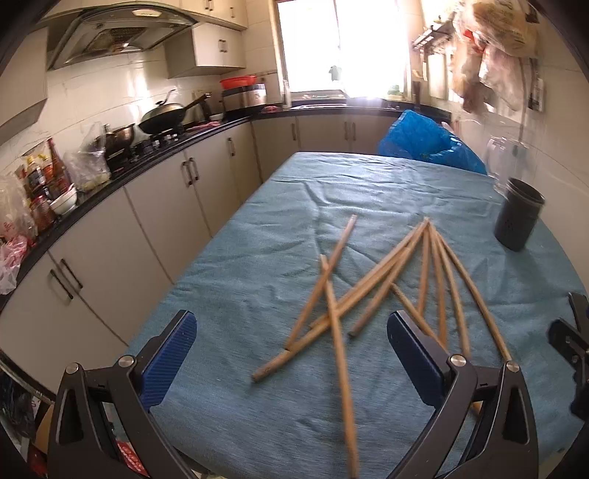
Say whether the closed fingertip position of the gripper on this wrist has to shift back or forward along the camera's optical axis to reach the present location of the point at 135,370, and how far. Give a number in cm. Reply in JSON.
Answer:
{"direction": "back", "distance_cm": 7.3}

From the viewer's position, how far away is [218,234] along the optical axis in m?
0.34

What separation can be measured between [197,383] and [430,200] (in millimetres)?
461

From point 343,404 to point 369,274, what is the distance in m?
0.15

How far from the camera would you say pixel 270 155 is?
1649mm

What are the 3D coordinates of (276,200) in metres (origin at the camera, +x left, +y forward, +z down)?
(0.029, 0.405, -0.082)

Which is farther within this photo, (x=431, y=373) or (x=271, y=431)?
(x=271, y=431)

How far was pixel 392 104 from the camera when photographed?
1533 mm

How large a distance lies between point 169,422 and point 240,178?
1.54m

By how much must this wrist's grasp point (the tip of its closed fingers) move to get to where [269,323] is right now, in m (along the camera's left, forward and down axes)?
(0.022, 0.078, 0.040)

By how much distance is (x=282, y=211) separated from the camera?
0.37 meters

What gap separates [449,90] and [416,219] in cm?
141.1

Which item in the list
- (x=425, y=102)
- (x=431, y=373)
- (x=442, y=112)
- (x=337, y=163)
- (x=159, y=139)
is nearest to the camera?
(x=431, y=373)

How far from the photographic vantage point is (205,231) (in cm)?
121.7

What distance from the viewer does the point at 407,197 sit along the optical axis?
15.05 inches

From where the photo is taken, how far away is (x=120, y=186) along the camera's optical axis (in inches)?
25.47

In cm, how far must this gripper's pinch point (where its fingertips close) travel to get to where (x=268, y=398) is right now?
9.0

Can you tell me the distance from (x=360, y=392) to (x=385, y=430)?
40mm

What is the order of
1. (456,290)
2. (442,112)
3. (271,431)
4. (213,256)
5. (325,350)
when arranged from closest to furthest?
(271,431) < (325,350) < (456,290) < (213,256) < (442,112)

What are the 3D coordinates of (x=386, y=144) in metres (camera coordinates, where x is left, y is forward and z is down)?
(-0.344, 0.715, -0.370)

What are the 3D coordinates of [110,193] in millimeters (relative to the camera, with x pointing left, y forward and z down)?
(658, 608, -190)

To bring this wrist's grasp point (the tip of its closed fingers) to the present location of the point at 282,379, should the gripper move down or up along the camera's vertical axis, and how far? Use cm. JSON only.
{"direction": "down", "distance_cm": 7.4}

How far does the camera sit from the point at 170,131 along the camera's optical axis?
106.1 cm

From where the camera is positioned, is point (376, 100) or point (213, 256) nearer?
point (213, 256)

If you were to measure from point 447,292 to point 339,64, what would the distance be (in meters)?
2.15

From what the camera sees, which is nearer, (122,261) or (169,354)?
(169,354)

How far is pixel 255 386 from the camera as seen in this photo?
0.518 feet
